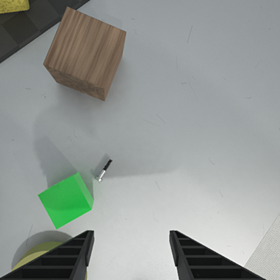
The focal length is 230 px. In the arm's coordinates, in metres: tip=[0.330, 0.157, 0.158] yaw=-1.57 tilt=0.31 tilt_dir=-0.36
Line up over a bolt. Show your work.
Bolt: pixel (103, 171)
Where the gripper would land: (124, 209)
Gap right in the picture ≈ -0.021 m
Gap up in the picture ≈ 0.037 m
Picture right, in the arm's axes = (cos(yaw), sin(yaw)) = (cos(-1.57), sin(-1.57)) = (0.001, -1.000)
Picture up, in the arm's axes = (-sin(yaw), cos(yaw)) = (1.000, 0.001)
Move = gap right × picture right + gap up × picture up = -0.021 × (0.001, -1.000) + 0.037 × (1.000, 0.001) = (0.037, 0.021) m
Target = tip + move = (0.330, 0.157) + (0.037, 0.021) = (0.367, 0.178) m
Length of the move = √(0.037² + 0.021²) = 0.043 m
Lined up already (within 0.02 m)? 0.043 ≥ 0.02, so no
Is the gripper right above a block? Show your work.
Block: pixel (67, 200)
Where the gripper would land: (124, 209)
Gap right in the picture ≈ -0.049 m
Gap up in the picture ≈ 0.017 m
Picture right, in the arm's axes = (cos(yaw), sin(yaw)) = (cos(-1.57), sin(-1.57)) = (0.001, -1.000)
Picture up, in the arm's axes = (-sin(yaw), cos(yaw)) = (1.000, 0.001)
Move = gap right × picture right + gap up × picture up = -0.049 × (0.001, -1.000) + 0.017 × (1.000, 0.001) = (0.017, 0.049) m
Target = tip + move = (0.330, 0.157) + (0.017, 0.049) = (0.347, 0.206) m
Length of the move = √(0.017² + 0.049²) = 0.052 m
Lined up (within 0.02 m)? 0.052 ≥ 0.02, so no
